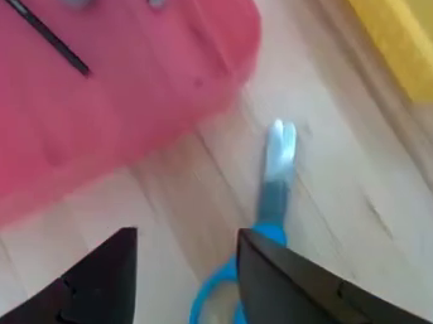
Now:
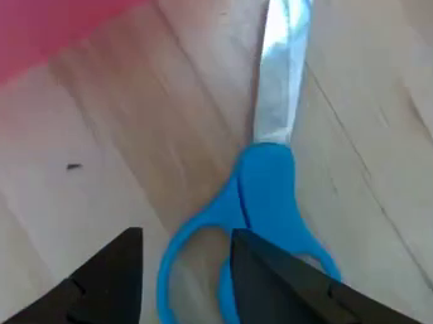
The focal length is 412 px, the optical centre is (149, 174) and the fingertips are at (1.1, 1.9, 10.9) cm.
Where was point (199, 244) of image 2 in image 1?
[222, 295]
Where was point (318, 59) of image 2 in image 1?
[305, 173]
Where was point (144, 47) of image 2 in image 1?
[190, 160]
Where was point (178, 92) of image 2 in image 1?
[211, 188]
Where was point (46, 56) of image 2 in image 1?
[128, 163]
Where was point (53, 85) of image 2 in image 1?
[131, 182]
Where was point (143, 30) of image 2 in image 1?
[190, 149]
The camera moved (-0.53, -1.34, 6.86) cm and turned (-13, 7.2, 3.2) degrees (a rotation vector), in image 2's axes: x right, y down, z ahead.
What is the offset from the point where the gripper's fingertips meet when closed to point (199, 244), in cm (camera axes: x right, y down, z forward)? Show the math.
Match in image 1: (222, 295)
Lens distortion: small
With the camera's turn undone = (222, 295) rotated by (13, -7.2, -3.2) degrees = (171, 195)
Parallax in y = 195 - 244 = -49 px
Pixels from centre = 195 - 174 = 21 px
Depth = (focal length · move down - pixels from centre · move ahead) / parallax = (412 · (-1.34) - 21 · 6.86) / (-49) = (-552.08 - 144.06) / (-49) = -696.14 / (-49) = 14.2 cm
Right of the camera = (x - centre x) · depth / focal length = (199 - 149) · 14.2 / 412 = 1.7 cm
Down from the camera = (y - centre y) · depth / focal length = (244 - 174) · 14.2 / 412 = 2.4 cm
From the fingertips = (right, down, depth) - fingertips = (1.7, 2.4, 14.2) - (1.1, 1.9, 10.9) = (0.6, 0.5, 3.3) cm
Between the fingers? no
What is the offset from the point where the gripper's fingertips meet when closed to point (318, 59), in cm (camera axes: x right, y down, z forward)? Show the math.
Match in image 1: (305, 173)
Lens distortion: small
With the camera's turn undone = (305, 173) rotated by (13, -7.2, -3.2) degrees = (249, 72)
Parallax in x = 249 - 318 = -69 px
Pixels from centre = 249 - 149 = 100 px
Depth = (focal length · move right - pixels from centre · move ahead) / parallax = (412 · (-0.53) - 100 · 6.86) / (-69) = (-218.36 - 686) / (-69) = -904.36 / (-69) = 13.1 cm
Right of the camera = (x - centre x) · depth / focal length = (318 - 149) · 13.1 / 412 = 5.4 cm
Down from the camera = (y - centre y) · depth / focal length = (59 - 174) · 13.1 / 412 = -3.7 cm
From the fingertips = (right, down, depth) - fingertips = (5.4, -3.7, 13.1) - (1.1, 1.9, 10.9) = (4.3, -5.6, 2.2) cm
Between the fingers? no
